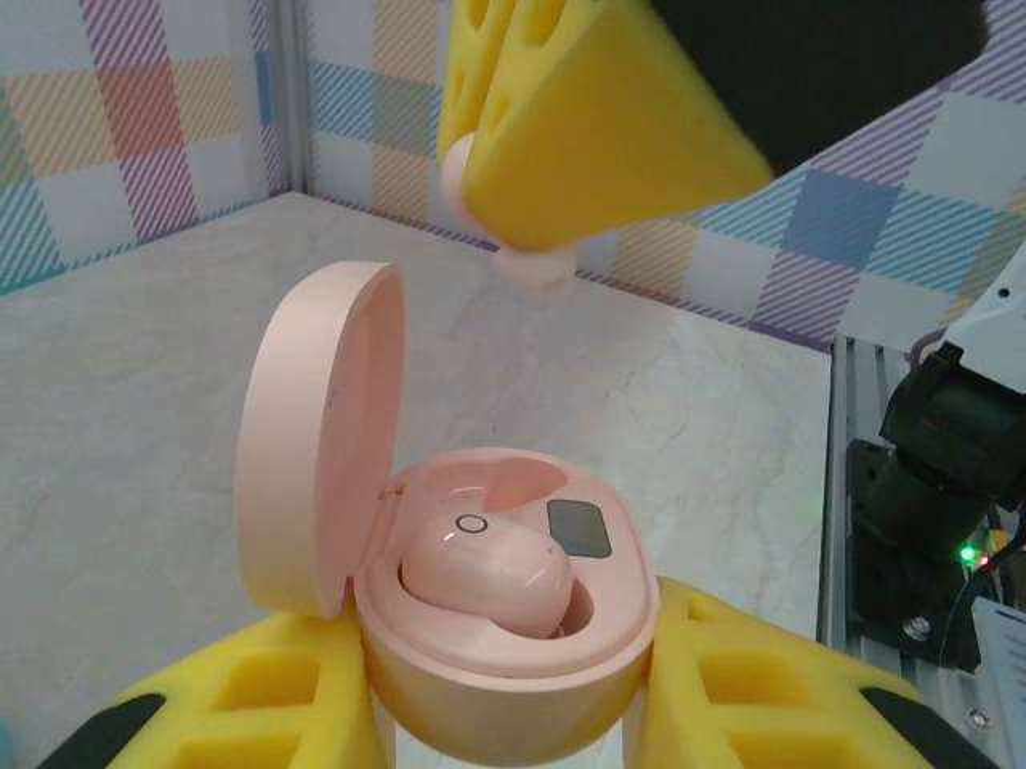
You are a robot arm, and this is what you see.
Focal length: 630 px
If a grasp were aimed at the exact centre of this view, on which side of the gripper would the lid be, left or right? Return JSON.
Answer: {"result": "left"}
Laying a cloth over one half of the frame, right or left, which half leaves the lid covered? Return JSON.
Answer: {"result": "left"}
